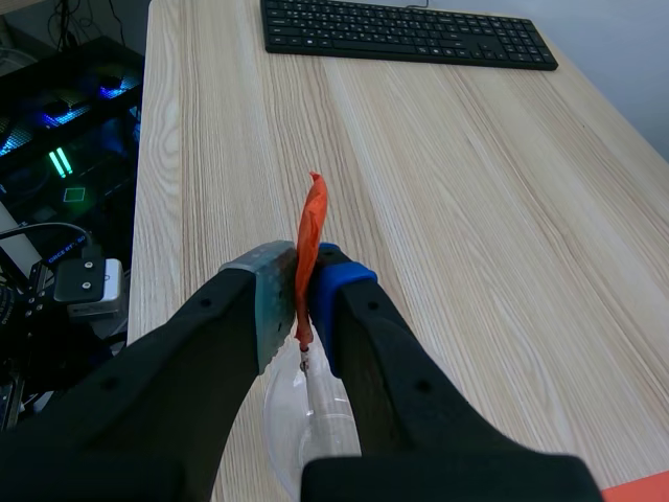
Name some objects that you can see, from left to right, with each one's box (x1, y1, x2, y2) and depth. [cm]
- black keyboard: [261, 0, 558, 70], 51.7 cm
- clear plastic cup: [263, 336, 361, 502], 25.9 cm

